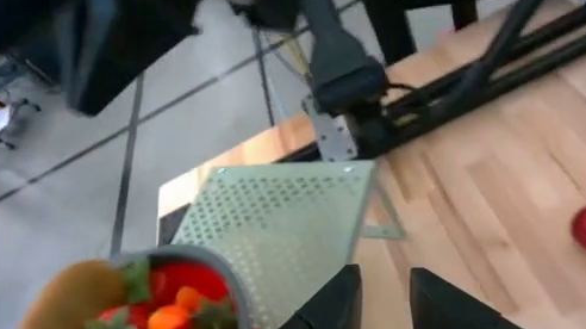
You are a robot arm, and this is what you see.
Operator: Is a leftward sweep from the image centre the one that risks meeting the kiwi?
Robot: yes
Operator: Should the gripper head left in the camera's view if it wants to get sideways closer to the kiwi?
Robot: yes
